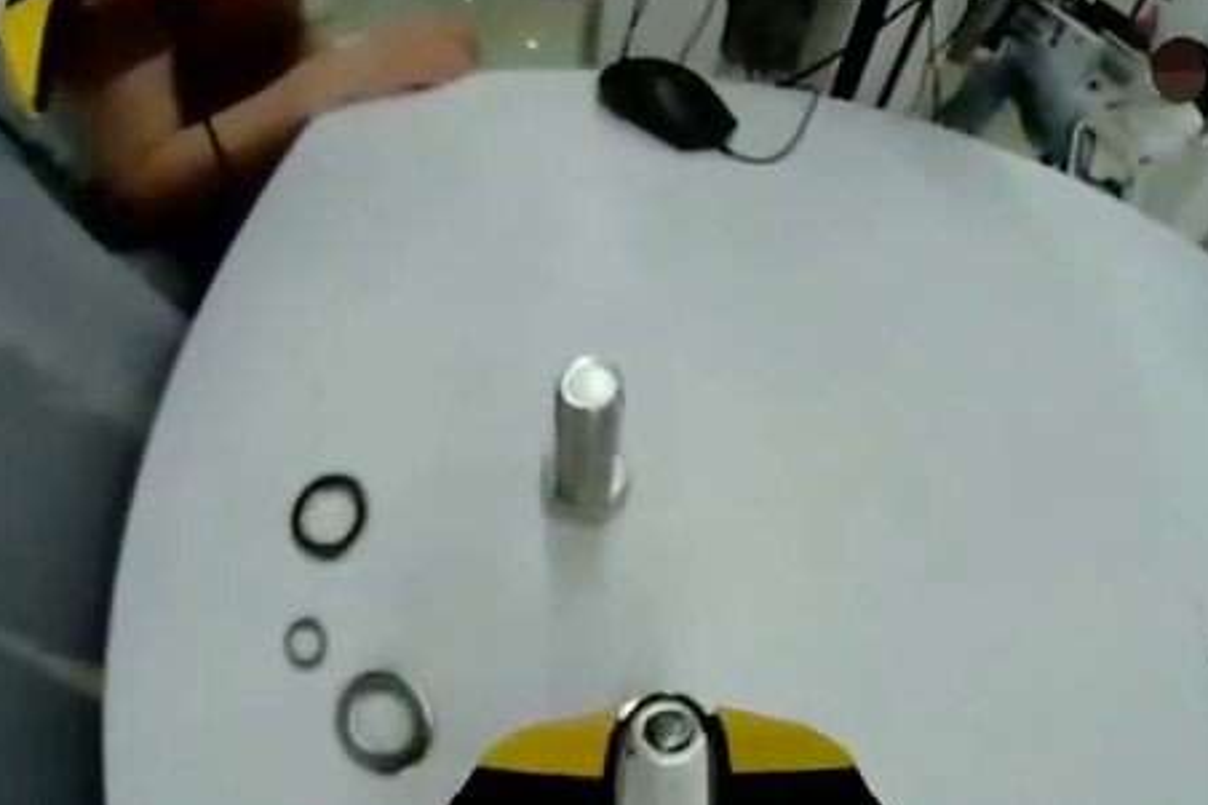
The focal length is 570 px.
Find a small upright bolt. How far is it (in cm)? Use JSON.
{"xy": [661, 731], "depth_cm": 12.6}
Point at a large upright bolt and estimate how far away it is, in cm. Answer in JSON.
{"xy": [589, 434], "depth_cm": 16.0}
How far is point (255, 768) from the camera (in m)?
0.146
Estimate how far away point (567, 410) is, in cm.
15.3
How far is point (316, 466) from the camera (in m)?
0.202
